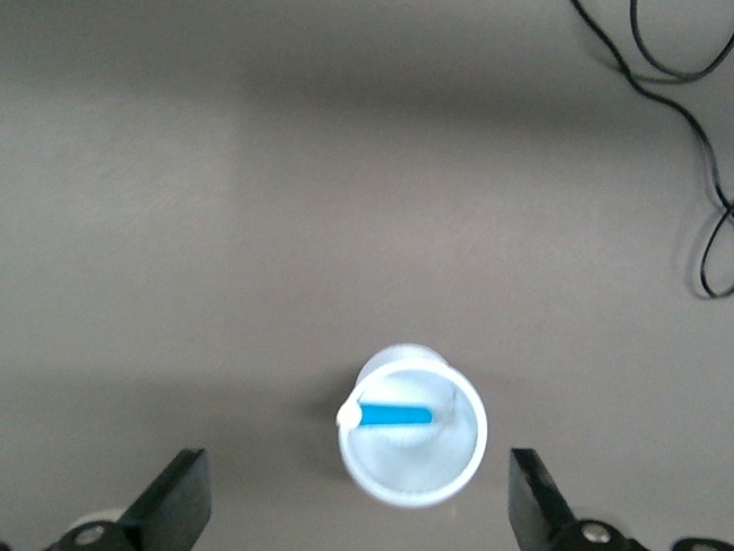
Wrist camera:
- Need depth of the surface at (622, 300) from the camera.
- approx. 40.1 centimetres
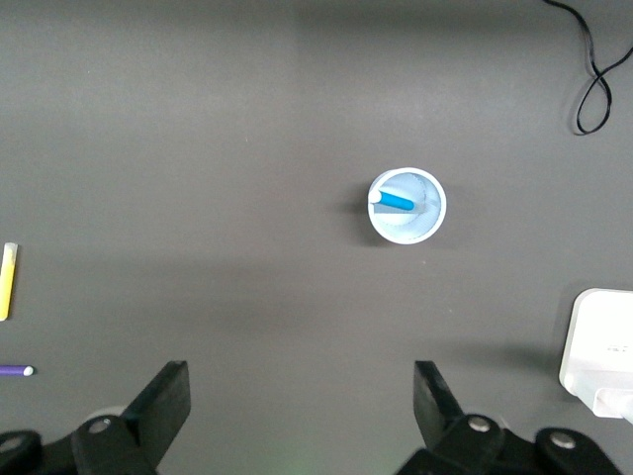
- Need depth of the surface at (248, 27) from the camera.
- approx. 50.7 centimetres
